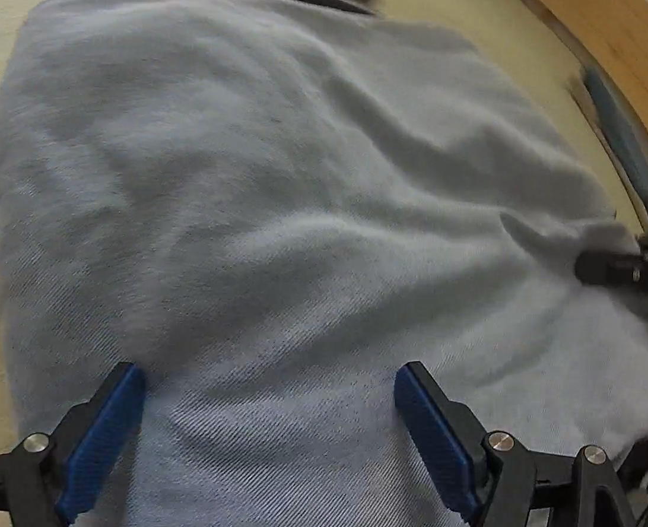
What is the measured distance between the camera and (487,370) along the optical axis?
14.8 centimetres

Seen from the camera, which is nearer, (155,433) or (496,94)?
(155,433)

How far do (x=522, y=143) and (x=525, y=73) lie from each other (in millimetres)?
499

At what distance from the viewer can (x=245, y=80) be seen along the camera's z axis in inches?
5.30

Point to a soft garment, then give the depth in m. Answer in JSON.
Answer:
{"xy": [263, 189], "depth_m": 0.124}

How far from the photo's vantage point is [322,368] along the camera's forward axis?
0.115 m

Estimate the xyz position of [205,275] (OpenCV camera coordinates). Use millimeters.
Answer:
(-36, 4, 107)

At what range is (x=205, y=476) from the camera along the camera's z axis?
91 millimetres

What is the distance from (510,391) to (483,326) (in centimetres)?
3.4

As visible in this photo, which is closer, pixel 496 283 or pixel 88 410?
pixel 88 410

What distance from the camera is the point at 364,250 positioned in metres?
0.133

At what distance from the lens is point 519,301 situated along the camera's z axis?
0.556 ft

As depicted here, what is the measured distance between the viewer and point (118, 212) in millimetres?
104

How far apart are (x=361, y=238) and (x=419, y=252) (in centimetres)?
2.8

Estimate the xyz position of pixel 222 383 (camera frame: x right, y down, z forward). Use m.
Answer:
(-0.029, 0.036, 0.102)

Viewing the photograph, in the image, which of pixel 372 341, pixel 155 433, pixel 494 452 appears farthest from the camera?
pixel 372 341

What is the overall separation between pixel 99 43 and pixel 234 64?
0.193 ft

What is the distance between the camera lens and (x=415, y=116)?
17.7 centimetres
